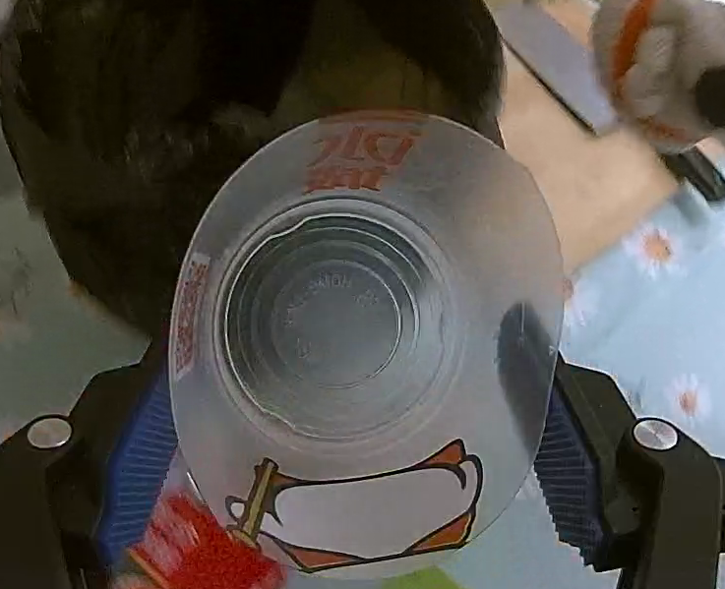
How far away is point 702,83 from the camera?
0.481ft

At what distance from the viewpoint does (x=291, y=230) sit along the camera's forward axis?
9.2cm

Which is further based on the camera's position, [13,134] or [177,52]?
[177,52]

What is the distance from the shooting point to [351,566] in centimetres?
9.1

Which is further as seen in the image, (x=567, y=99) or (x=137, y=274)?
(x=567, y=99)

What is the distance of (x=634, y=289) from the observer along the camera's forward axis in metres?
0.430

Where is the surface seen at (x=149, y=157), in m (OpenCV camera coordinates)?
(-0.152, -0.093, 0.405)

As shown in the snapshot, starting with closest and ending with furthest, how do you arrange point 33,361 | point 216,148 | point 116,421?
point 116,421 < point 33,361 < point 216,148

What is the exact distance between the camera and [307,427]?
9.2cm

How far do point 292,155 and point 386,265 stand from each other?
2.2 centimetres

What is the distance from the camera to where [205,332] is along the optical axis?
9.0 centimetres

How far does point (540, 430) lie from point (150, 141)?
0.383 meters

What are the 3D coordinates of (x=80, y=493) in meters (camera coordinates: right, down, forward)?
(-0.036, 0.028, 0.071)

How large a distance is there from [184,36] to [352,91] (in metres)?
0.121

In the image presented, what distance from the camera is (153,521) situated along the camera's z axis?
0.956 feet

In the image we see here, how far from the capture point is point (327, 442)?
91mm

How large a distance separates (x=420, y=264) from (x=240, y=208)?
2.9cm

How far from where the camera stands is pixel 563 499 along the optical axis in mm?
86

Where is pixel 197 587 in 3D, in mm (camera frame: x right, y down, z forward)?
(-81, 154, 278)

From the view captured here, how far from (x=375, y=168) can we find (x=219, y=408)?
0.044 metres

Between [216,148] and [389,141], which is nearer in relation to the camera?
[389,141]

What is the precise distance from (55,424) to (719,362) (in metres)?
0.455

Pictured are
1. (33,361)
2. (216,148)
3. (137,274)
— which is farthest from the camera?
(216,148)
